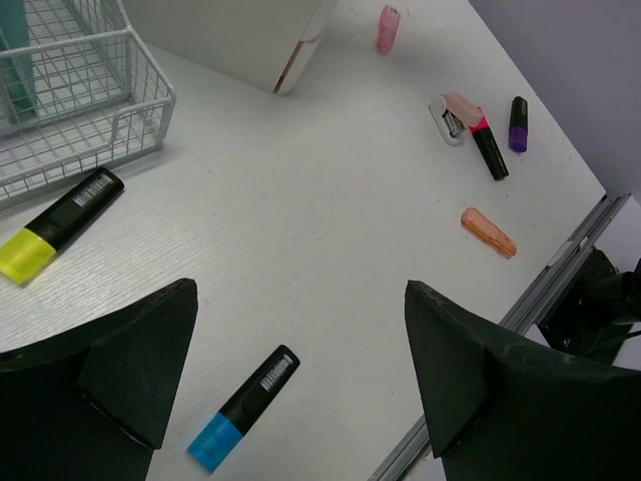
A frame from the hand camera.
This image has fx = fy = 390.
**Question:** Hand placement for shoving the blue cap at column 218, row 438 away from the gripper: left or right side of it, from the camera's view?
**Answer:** right

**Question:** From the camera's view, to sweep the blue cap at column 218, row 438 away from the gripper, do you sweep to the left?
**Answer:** yes

